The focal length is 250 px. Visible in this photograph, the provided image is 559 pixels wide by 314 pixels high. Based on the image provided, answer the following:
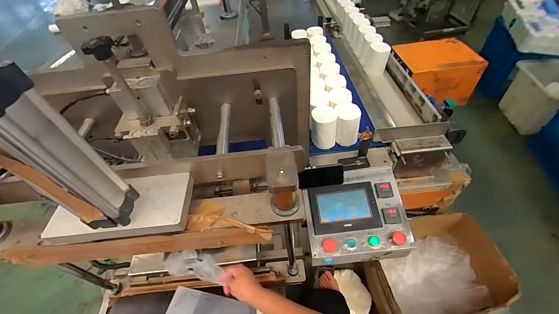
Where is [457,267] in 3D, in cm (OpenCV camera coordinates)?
(84.2, 52.4, 116.9)

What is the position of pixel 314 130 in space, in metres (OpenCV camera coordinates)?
(0.124, -0.092, 0.864)

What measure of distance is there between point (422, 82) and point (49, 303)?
92.73 inches

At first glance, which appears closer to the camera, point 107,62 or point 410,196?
point 107,62

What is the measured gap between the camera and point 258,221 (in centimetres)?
43.9

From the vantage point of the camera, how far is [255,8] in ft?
5.03

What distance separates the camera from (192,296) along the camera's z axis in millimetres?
633

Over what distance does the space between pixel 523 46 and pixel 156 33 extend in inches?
104.12

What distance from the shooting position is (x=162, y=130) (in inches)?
20.58

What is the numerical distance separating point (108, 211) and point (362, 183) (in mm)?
683

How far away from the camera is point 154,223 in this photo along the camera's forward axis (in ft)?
1.25

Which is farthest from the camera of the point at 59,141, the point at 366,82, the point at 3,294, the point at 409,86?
the point at 3,294

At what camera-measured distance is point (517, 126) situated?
6.236 ft

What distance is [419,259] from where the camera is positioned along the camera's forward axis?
1260 mm

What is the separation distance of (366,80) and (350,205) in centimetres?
67.4

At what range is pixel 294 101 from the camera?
595 mm

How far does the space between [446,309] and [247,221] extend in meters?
1.24

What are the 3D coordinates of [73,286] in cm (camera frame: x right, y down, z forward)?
(-121.8, 76.4, 145.9)

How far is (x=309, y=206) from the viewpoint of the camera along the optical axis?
789mm

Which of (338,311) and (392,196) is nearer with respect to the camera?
(392,196)

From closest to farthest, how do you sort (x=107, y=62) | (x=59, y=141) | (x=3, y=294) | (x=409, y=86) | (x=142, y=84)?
(x=59, y=141) < (x=107, y=62) < (x=142, y=84) < (x=409, y=86) < (x=3, y=294)

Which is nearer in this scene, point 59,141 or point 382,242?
point 59,141

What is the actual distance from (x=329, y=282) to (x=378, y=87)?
924 mm
